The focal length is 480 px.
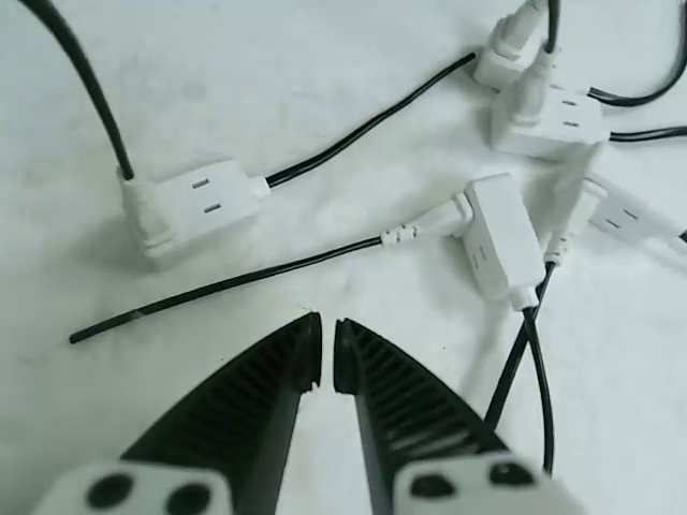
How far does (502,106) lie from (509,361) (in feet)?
0.394

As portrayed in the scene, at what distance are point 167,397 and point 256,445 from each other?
11.3 cm

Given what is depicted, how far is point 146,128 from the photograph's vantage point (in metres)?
0.217

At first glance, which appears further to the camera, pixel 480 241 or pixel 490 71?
pixel 490 71

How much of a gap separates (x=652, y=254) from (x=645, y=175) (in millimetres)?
42

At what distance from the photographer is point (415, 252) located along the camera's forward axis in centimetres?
21.7

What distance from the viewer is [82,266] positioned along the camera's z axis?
0.643 feet

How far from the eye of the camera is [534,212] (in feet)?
0.759

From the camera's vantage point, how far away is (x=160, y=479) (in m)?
0.074

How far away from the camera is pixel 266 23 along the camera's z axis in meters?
0.242

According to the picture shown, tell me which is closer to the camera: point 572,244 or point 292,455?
point 292,455

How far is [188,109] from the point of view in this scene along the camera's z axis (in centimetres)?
22.3

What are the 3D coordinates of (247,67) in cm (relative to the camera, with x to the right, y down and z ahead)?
(-5.1, -9.2, 23.3)

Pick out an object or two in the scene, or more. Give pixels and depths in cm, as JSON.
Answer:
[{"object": "white plug", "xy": [143, 212], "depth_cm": 19.3}, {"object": "white socket", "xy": [209, 197], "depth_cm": 20.2}, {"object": "white two-prong block", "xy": [499, 237], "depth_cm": 20.3}]

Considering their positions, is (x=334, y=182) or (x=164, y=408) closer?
(x=164, y=408)

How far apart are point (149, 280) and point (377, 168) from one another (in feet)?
0.363

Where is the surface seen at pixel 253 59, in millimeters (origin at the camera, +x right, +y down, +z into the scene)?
(-48, -96, 235)

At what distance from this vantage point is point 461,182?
0.755 ft
